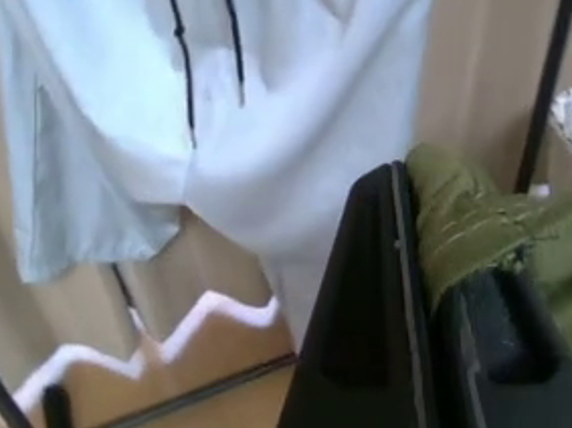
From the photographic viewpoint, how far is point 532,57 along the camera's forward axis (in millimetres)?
1064

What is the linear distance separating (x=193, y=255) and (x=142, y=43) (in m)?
0.591

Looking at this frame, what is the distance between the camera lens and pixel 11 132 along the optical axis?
2.620 feet

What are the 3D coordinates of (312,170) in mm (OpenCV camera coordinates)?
(24, -37, 567)

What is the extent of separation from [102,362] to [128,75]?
73.5 centimetres

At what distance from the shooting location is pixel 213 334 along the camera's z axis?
1.255 m

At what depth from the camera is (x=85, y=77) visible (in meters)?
0.638

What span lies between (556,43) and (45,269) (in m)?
0.726

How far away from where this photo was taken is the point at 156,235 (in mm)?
1000

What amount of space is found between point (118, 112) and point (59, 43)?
0.267 ft

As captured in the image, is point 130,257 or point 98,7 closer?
point 98,7

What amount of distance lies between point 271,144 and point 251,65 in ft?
0.217

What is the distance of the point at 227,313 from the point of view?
127.8 centimetres

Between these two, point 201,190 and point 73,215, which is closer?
point 201,190

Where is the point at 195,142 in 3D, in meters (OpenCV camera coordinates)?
(-0.081, -0.066, 0.620)

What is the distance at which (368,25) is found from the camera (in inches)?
17.29

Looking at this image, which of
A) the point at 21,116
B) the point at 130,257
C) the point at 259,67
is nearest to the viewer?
the point at 259,67

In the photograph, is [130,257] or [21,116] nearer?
[21,116]

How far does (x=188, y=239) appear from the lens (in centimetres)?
113.3

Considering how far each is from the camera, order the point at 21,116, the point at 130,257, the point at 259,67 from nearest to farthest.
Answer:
the point at 259,67
the point at 21,116
the point at 130,257

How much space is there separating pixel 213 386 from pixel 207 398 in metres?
0.022

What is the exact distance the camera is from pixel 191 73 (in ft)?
1.920

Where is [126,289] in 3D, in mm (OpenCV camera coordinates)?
(-255, 123, 1112)
